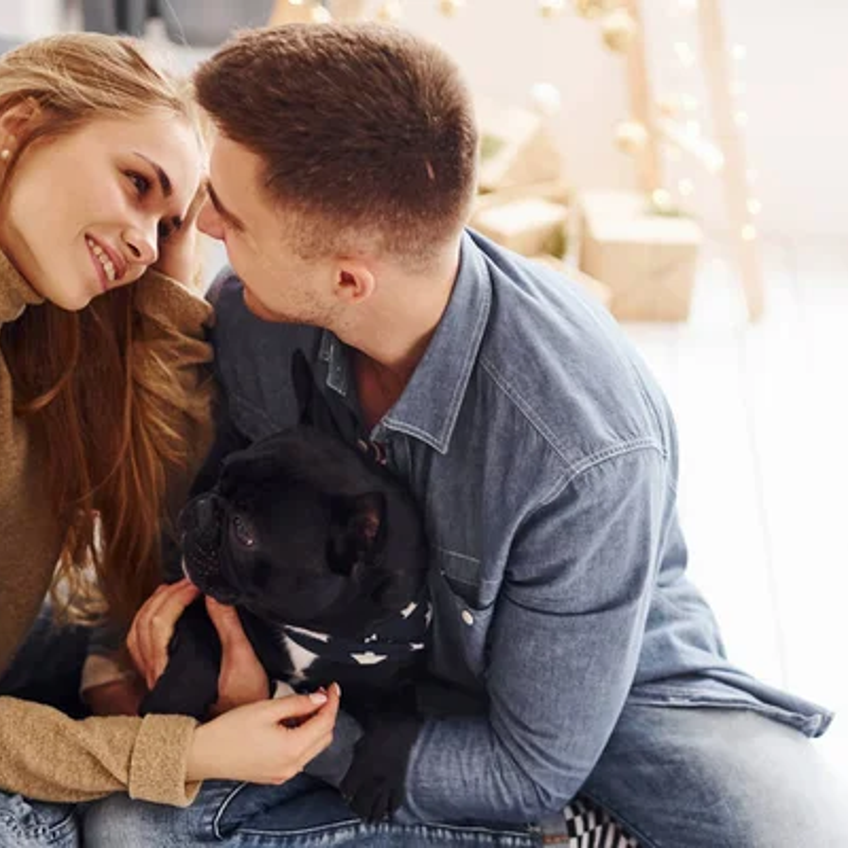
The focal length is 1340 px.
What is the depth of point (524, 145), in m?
3.061
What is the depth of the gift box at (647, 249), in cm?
301.6
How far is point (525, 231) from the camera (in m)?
2.955
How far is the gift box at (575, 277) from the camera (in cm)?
291.7
